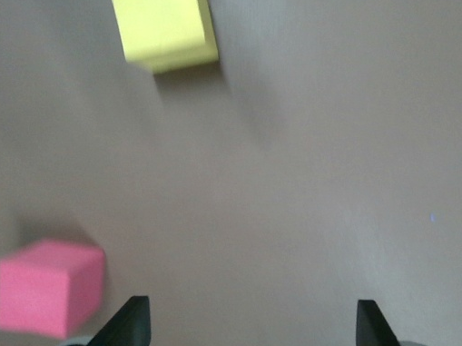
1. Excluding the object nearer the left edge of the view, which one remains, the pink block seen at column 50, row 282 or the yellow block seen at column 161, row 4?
The yellow block.
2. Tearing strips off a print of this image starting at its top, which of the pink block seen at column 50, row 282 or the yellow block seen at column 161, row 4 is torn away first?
The yellow block.
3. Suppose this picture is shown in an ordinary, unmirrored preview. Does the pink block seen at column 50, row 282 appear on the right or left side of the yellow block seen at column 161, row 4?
Left.
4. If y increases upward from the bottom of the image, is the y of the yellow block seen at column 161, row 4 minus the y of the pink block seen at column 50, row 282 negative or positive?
Positive.
